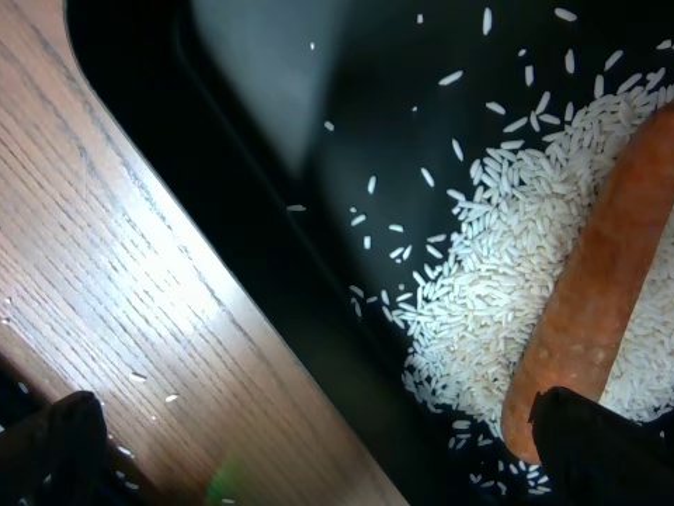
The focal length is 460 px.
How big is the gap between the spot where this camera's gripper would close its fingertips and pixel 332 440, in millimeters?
127

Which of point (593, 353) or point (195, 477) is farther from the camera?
point (195, 477)

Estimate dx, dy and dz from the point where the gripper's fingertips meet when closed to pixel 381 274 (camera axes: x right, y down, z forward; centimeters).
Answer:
(2.1, -2.6, 7.3)

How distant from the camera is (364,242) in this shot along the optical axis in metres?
0.163

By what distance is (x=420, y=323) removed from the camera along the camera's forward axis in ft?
0.574

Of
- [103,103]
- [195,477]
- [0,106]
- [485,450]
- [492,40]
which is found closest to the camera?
[103,103]

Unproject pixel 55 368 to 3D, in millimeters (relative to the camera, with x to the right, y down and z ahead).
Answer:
(-131, 54, 205)

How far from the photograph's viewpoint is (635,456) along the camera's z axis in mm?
70

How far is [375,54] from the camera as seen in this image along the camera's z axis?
5.36 inches

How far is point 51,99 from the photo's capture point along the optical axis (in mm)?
151

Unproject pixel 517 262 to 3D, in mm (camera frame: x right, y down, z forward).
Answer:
(62, 3, 160)

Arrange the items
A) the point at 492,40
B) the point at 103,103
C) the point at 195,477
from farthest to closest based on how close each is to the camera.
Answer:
the point at 195,477, the point at 492,40, the point at 103,103

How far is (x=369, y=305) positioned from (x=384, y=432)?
4.6 centimetres

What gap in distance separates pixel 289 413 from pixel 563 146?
15.3cm

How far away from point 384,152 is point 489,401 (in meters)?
0.110

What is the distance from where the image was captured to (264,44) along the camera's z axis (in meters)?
0.137

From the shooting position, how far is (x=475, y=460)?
8.02 inches

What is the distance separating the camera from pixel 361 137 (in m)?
0.147

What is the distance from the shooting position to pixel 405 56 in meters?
0.136

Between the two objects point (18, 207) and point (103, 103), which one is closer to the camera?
point (103, 103)

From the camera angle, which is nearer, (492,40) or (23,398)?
(492,40)

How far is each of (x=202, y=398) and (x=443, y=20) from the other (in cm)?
17.8

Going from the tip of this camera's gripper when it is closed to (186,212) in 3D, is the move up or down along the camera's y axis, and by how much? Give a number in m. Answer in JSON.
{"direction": "up", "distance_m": 0.045}

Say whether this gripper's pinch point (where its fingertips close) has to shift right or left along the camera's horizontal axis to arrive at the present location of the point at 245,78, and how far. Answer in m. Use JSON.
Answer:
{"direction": "left", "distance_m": 0.023}

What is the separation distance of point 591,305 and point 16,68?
20.3 centimetres

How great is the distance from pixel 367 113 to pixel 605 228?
0.079m

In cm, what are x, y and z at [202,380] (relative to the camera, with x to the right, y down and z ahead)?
(-6.0, 5.7, 20.1)
